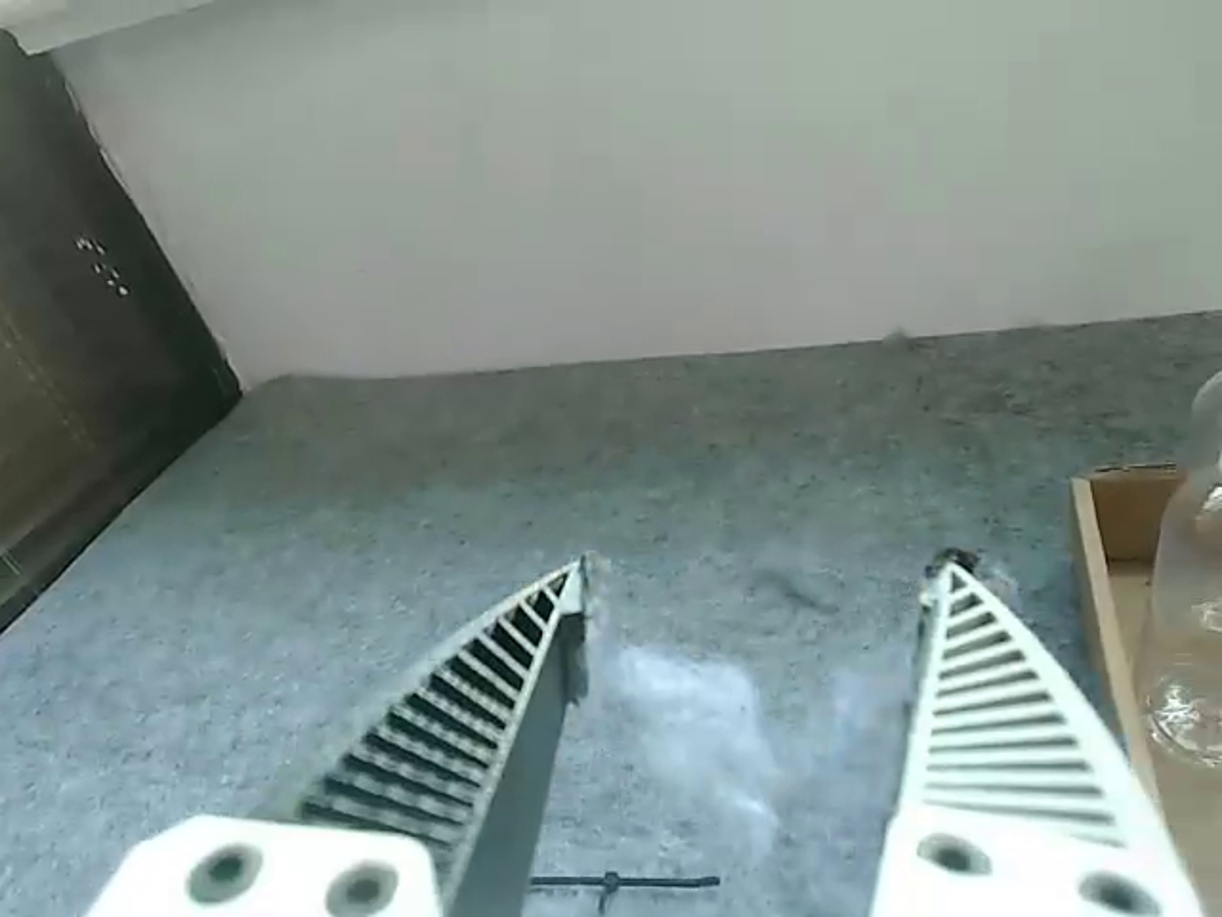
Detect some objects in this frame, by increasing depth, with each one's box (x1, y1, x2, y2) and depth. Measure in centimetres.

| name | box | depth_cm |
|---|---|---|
| clear plastic bottle | [1138, 374, 1222, 768] | 24.3 |
| thin black stick | [531, 871, 720, 915] | 27.2 |
| brown cardboard box | [1071, 466, 1222, 917] | 30.5 |

